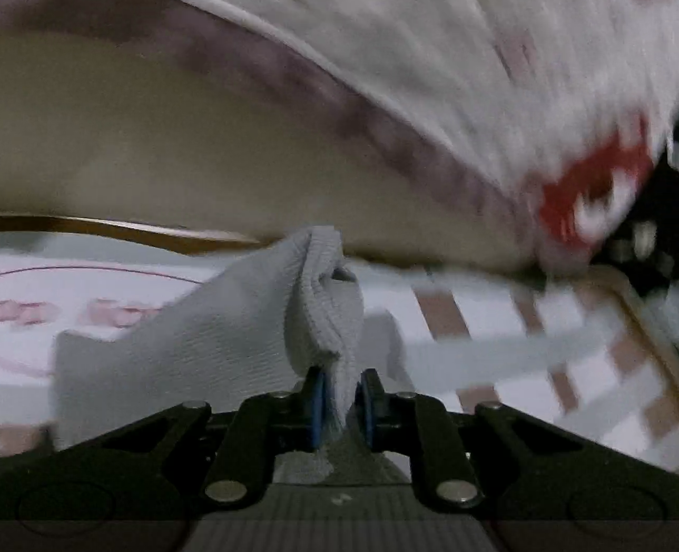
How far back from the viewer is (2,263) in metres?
0.229

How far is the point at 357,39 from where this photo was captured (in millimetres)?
233

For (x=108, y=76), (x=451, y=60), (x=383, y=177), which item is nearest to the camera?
(x=108, y=76)

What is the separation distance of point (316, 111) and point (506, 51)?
0.161 m

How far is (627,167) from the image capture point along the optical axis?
39.7 cm

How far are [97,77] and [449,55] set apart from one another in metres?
0.251

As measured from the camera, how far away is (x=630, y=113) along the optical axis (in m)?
0.334

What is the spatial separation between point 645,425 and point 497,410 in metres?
0.629

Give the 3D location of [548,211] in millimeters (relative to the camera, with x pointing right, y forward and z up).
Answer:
(266, 447, 84)

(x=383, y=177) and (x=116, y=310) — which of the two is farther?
(x=383, y=177)

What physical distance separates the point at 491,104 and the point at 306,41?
0.163 m

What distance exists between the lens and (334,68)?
0.247 m

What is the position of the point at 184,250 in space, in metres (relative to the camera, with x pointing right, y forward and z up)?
(-0.138, 0.330, 0.023)

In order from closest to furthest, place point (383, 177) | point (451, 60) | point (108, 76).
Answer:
1. point (108, 76)
2. point (451, 60)
3. point (383, 177)

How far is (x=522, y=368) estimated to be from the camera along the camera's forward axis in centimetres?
46.2

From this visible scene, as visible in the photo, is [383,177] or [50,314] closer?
[50,314]

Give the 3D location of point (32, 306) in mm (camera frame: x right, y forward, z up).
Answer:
(-230, 228, -21)

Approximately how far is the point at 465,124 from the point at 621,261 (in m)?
0.466

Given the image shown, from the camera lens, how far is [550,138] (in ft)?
1.123

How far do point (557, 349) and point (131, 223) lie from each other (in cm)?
58.6

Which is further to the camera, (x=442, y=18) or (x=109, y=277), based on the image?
(x=109, y=277)

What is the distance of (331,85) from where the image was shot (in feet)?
0.840

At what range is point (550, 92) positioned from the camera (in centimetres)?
29.5
